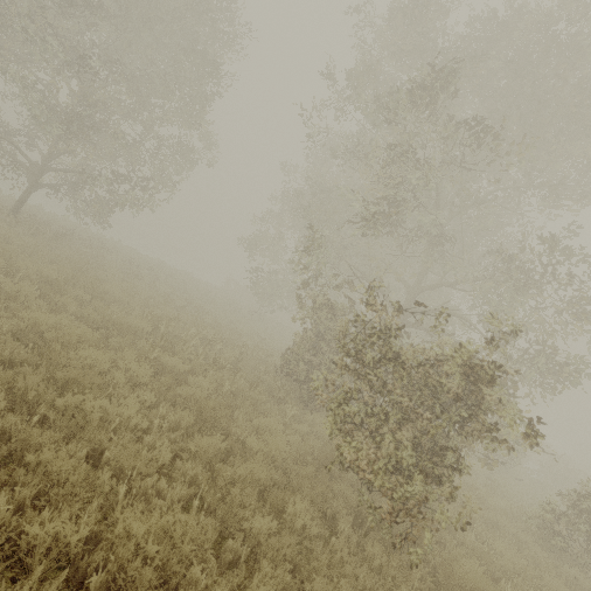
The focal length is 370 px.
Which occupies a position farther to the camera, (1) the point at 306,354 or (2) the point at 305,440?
(1) the point at 306,354

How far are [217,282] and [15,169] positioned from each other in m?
34.9

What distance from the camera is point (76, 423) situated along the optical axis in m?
5.31

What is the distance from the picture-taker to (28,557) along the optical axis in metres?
3.46

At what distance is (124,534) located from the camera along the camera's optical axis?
12.1 feet

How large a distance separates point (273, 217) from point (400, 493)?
2149cm

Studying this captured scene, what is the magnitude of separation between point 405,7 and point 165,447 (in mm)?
14810

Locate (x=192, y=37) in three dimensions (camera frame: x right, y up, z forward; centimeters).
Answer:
(-471, 1178, 1655)

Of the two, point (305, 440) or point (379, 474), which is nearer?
point (379, 474)

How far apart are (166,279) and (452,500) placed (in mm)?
19184

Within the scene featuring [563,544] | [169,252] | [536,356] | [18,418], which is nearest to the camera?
[18,418]

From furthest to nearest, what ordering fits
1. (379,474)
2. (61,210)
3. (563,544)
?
(61,210) > (563,544) > (379,474)

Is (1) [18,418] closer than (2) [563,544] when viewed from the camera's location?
Yes

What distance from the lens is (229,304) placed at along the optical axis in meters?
24.4

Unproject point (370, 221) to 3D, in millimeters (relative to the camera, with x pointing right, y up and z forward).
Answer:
(2251, 2226, 10953)

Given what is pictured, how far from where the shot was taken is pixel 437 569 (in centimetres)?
608

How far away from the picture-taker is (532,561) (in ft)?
26.1

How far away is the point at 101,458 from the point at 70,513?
4.17 ft

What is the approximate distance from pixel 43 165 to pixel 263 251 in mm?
12374

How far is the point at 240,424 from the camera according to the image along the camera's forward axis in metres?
7.35

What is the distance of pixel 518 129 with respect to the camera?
1253 centimetres

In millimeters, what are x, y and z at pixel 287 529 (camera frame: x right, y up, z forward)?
(-96, -3190, 5317)

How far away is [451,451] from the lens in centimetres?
588
